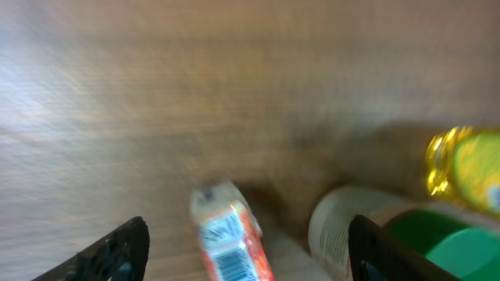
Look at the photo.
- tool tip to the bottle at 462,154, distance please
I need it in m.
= 0.163
